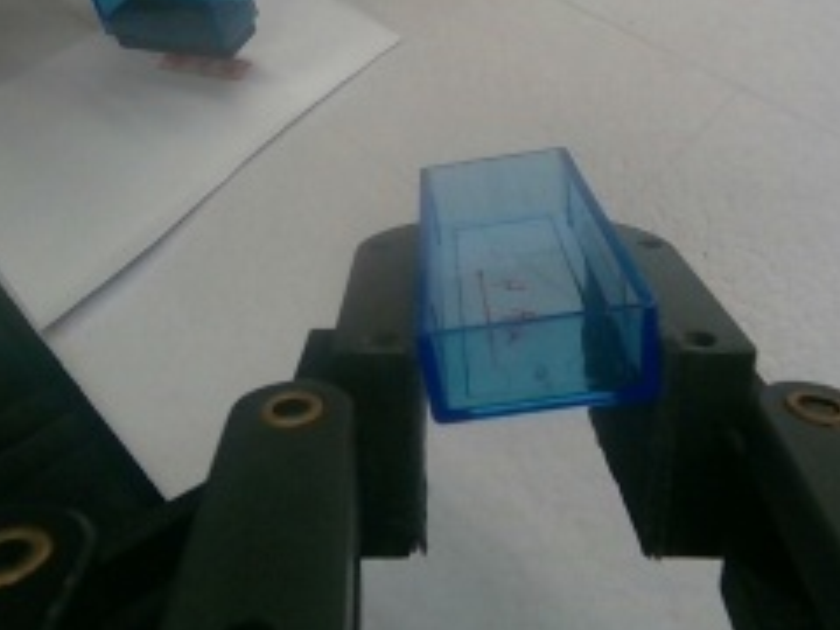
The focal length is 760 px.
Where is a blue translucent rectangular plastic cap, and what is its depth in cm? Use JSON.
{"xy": [537, 313], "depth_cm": 8.1}
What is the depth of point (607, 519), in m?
0.171
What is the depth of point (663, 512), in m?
0.078
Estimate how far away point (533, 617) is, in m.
0.162
